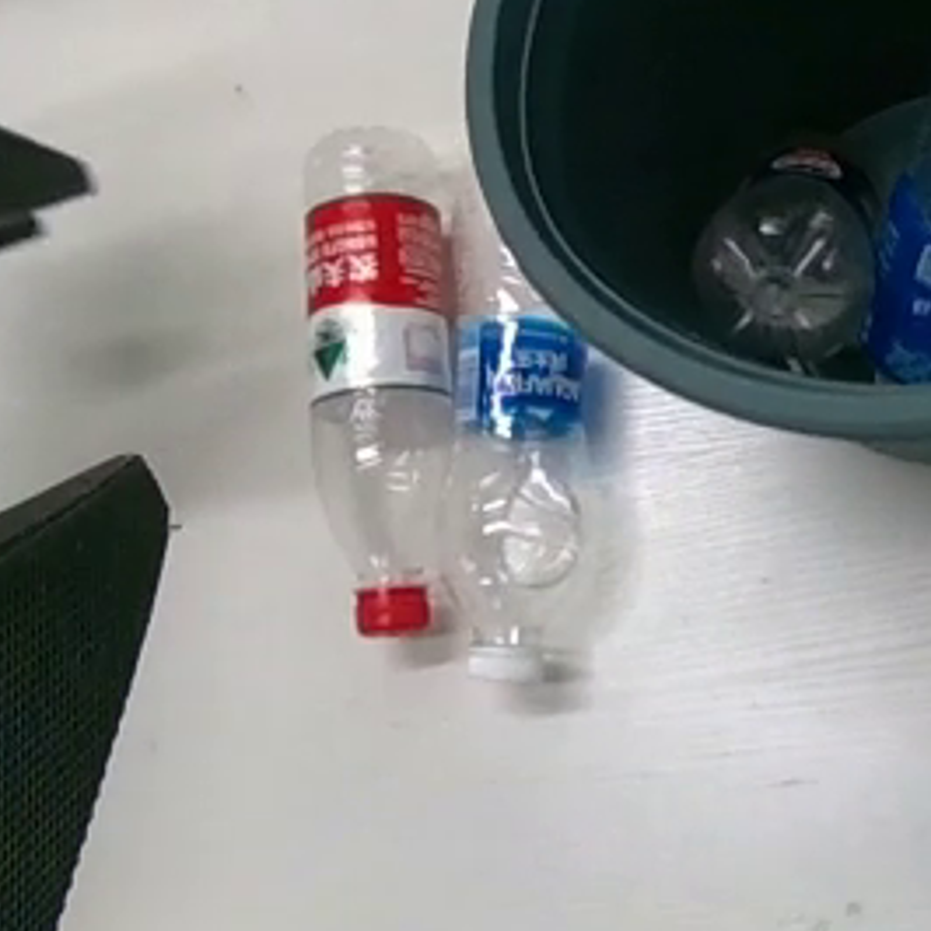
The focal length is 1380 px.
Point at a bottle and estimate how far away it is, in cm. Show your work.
Pixel: (379, 278)
Edge pixels: (378, 131), (378, 635)
Size in pixels = 635 - 131 = 504 px
Physical size ~ 22.6 cm
Distance = focal length * physical size / size in pixels = 1380 * 22.6 / 504 = 61.9 cm
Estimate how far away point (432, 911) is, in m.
0.582
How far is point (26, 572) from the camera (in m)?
0.117
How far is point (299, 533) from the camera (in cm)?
64.6
